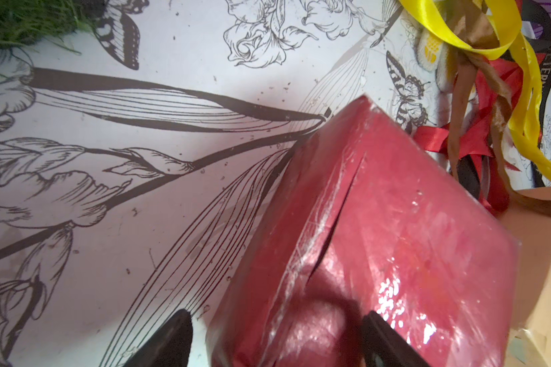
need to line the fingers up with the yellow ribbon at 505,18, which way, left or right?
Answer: Right
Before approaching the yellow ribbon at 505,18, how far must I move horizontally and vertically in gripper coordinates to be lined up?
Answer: 10in to the right; 6in up
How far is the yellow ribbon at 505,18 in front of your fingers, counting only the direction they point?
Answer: 10in
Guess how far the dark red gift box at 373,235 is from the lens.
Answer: 4in
